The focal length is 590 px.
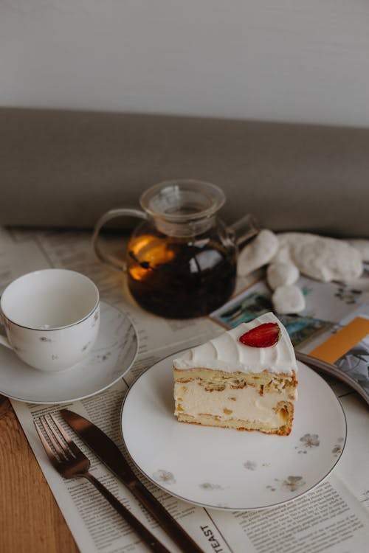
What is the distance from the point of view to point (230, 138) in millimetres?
958

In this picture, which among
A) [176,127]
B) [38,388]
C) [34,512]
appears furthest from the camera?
[176,127]

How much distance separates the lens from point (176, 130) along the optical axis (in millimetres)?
967

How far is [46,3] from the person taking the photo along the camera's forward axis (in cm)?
93

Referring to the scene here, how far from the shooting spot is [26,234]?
1.02m

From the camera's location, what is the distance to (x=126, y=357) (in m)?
0.74

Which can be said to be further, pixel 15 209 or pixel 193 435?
pixel 15 209

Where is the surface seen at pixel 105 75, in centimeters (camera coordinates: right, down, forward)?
(-13, -34, 100)

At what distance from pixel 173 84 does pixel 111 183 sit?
0.68ft

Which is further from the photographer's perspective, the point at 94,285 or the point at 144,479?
the point at 94,285

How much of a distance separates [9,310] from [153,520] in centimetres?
31

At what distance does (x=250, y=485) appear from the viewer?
593 millimetres

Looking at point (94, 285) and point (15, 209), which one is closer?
point (94, 285)

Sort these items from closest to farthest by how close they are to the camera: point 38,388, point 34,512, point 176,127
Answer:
point 34,512 < point 38,388 < point 176,127

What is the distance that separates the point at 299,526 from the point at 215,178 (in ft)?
1.80

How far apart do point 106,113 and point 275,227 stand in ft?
1.14

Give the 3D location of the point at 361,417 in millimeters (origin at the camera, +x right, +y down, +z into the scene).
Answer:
(208, 166, 689)

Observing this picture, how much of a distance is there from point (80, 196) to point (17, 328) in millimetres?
356

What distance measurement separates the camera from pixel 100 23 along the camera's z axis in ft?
3.09

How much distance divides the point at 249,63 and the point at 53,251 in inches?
17.7

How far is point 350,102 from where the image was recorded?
1.00 meters

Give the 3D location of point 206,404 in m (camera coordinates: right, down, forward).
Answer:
(0.02, 0.15, 0.67)

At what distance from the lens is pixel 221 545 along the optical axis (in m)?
0.56
